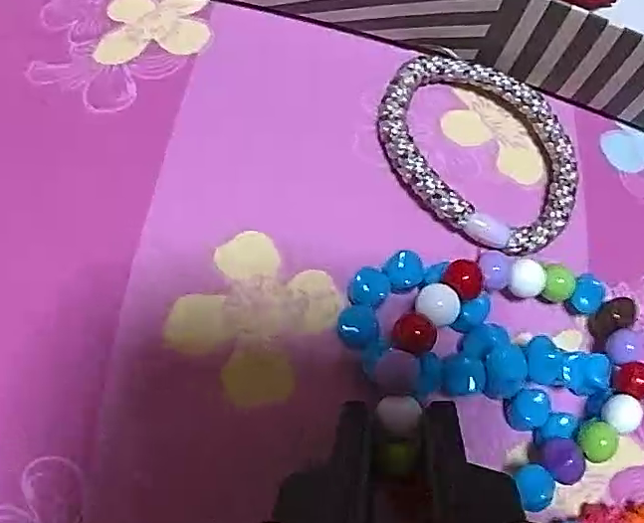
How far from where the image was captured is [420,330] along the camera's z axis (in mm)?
135

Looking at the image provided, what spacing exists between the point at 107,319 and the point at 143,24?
9.4 centimetres

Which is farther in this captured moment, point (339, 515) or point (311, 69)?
point (311, 69)

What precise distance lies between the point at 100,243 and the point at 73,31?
7.5 cm

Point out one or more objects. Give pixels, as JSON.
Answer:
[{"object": "silver-pink rope bracelet", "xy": [479, 152]}, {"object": "multicolour bead bracelet", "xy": [490, 357]}]

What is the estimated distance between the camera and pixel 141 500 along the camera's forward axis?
0.12 meters

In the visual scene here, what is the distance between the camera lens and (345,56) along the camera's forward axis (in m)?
0.17

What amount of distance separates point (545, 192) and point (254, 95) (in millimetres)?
87

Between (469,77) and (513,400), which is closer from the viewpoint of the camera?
(513,400)

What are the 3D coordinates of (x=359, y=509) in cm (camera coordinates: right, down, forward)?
(0.5, 3.8, 8.8)

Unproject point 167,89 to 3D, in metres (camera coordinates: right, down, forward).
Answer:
(-0.044, -0.048, 0.165)

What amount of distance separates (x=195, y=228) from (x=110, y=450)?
0.06m

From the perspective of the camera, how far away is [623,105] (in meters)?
0.17

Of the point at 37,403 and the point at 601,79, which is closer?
the point at 37,403

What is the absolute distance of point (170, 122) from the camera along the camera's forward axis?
16.0cm

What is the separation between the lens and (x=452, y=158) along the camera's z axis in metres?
0.17

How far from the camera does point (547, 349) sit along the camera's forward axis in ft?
0.44

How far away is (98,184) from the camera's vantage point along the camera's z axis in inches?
5.94
